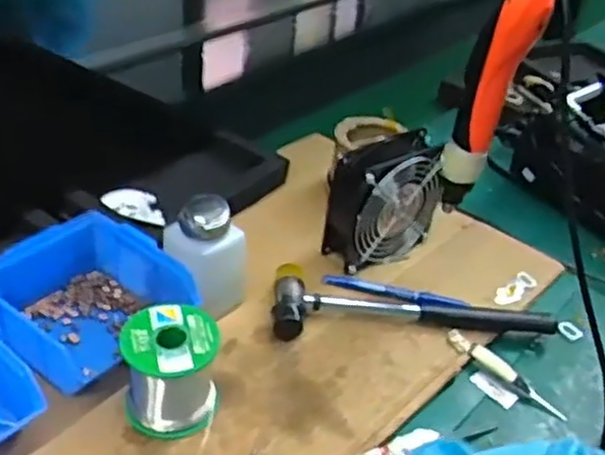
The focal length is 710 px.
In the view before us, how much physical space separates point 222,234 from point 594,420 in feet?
1.110

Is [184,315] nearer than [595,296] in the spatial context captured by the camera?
Yes

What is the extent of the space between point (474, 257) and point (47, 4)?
1.424m

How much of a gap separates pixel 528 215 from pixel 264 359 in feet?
1.200

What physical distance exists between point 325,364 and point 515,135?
394 mm

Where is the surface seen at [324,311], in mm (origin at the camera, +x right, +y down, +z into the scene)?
(20, 76, 637)

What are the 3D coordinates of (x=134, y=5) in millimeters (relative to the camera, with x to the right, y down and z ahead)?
(-403, -532, 1719)

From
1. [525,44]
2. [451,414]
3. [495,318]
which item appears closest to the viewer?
[525,44]

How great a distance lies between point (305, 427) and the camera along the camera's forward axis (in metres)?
0.531

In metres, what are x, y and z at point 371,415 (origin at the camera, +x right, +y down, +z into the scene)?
(0.054, 0.146, 0.547)

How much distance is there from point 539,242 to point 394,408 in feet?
0.974

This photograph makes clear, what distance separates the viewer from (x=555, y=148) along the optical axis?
779mm

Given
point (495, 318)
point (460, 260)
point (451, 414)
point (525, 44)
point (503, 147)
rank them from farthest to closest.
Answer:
point (503, 147)
point (460, 260)
point (495, 318)
point (451, 414)
point (525, 44)

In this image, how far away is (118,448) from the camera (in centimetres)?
50.8

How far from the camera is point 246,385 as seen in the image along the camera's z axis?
562 millimetres

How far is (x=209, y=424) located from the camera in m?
0.516

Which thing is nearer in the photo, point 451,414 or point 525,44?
point 525,44

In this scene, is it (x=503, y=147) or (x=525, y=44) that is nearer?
(x=525, y=44)

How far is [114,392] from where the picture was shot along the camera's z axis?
1.767 feet

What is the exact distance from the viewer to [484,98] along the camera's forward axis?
55.1 centimetres

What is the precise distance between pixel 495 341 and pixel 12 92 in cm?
65.3

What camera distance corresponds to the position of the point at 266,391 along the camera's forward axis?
0.557m

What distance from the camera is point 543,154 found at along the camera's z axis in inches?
31.19
